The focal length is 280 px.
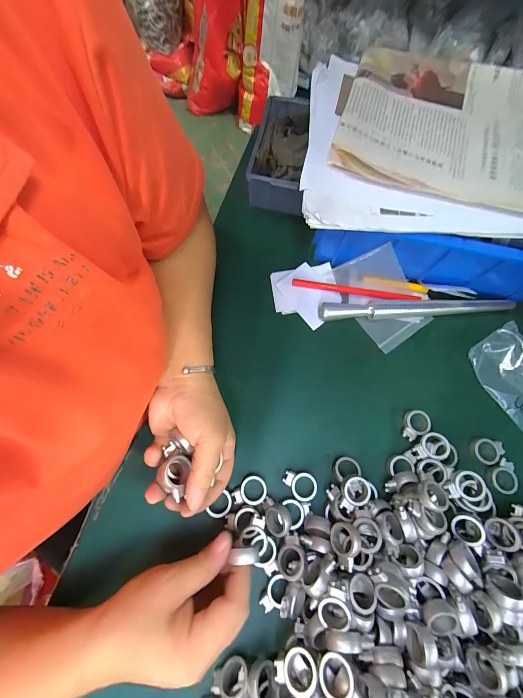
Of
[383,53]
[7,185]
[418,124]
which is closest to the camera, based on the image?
[7,185]

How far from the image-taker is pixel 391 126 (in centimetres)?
28.2

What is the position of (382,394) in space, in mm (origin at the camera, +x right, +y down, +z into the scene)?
(139, 53, 320)

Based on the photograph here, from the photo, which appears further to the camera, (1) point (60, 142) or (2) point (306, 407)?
(2) point (306, 407)

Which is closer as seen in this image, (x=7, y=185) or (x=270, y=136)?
(x=7, y=185)

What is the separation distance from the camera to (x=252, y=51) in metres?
1.522

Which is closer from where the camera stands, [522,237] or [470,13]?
[522,237]

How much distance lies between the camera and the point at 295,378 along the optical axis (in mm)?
329

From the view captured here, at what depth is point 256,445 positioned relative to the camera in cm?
29.6

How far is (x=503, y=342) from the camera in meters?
0.320

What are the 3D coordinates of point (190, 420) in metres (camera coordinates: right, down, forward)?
(-0.058, 0.058, 0.225)

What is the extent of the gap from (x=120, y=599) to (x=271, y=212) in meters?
0.433

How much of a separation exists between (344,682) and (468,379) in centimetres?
30.0

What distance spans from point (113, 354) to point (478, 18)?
1.834 m

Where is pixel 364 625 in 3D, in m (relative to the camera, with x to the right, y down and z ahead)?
(0.081, 0.217, 0.221)

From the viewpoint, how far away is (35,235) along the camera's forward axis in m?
0.115

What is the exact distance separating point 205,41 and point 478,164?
7.654 ft

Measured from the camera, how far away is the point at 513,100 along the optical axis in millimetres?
296

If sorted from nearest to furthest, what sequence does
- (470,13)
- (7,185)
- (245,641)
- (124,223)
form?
(7,185) < (124,223) < (245,641) < (470,13)

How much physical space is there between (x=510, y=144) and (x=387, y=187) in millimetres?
129

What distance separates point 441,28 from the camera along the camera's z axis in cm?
110.5

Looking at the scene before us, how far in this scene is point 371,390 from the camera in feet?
1.056

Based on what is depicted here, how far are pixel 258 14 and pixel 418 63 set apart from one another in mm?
2131
